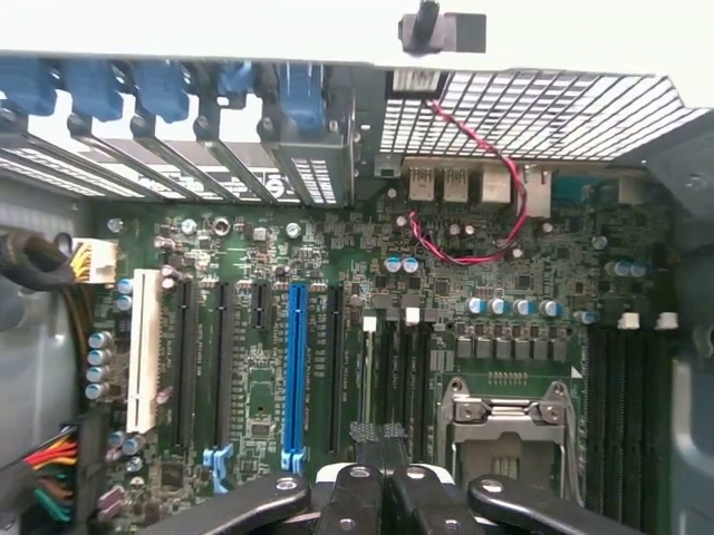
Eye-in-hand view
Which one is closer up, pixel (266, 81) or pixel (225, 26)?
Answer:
Pixel (225, 26).
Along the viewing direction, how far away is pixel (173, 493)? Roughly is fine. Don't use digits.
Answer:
Twenty-four centimetres.
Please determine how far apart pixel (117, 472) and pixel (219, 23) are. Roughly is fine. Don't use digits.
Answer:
Twenty-four centimetres.
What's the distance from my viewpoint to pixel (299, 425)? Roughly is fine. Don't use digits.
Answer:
Twenty-four centimetres.
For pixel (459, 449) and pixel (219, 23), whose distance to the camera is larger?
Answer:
Pixel (459, 449).
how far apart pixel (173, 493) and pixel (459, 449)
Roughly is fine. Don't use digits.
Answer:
Sixteen centimetres.
